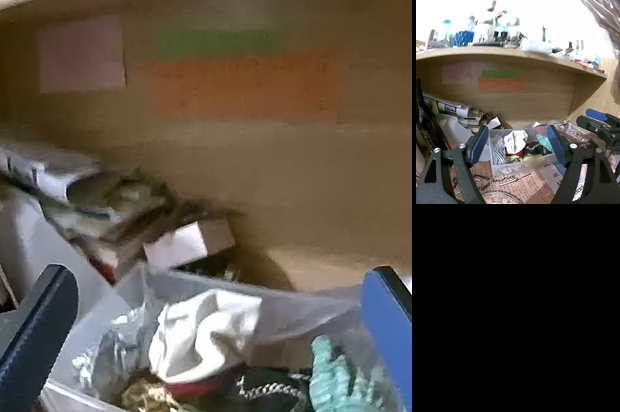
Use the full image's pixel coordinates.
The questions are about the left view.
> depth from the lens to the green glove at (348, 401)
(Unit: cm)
24.1
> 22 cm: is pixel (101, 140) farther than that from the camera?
Yes
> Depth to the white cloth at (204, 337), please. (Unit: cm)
30.2
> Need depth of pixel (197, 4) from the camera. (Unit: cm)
38.1
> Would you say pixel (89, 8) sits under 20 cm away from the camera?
No
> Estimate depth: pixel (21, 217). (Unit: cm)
40.9
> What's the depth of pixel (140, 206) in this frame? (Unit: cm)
43.8
